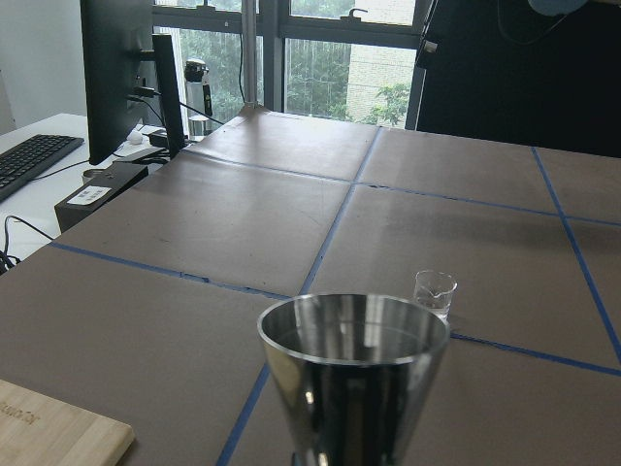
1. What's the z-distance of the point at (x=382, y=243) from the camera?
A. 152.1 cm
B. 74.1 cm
B
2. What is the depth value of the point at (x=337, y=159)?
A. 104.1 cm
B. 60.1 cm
A
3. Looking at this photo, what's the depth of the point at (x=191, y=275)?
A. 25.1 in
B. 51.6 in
A
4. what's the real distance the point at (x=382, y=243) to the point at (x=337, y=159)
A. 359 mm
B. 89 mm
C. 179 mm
A
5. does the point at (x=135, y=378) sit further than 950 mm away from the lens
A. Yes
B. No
B
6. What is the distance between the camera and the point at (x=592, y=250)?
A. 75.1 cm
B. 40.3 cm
A
